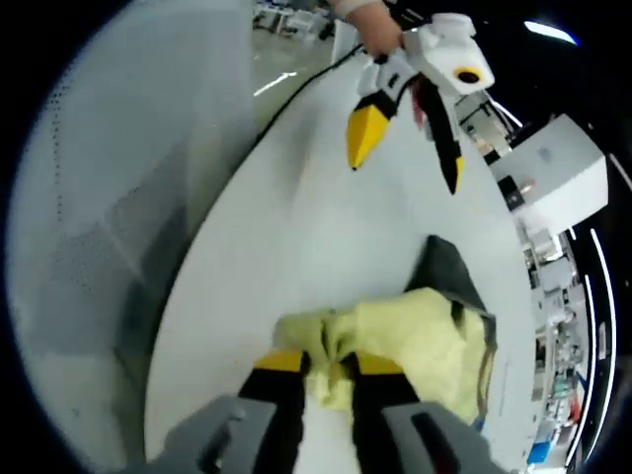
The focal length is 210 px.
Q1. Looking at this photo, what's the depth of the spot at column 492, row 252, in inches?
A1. About 15.5 inches from the camera.

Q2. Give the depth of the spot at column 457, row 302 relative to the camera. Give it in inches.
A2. I'd estimate 8.5 inches.

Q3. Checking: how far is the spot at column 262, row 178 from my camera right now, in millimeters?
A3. Its depth is about 167 millimeters.

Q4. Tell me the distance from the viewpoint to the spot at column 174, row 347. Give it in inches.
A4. 3.7 inches, roughly.

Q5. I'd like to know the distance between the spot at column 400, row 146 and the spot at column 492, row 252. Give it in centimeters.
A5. About 34.1 centimeters.

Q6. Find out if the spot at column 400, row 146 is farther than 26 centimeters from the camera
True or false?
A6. true

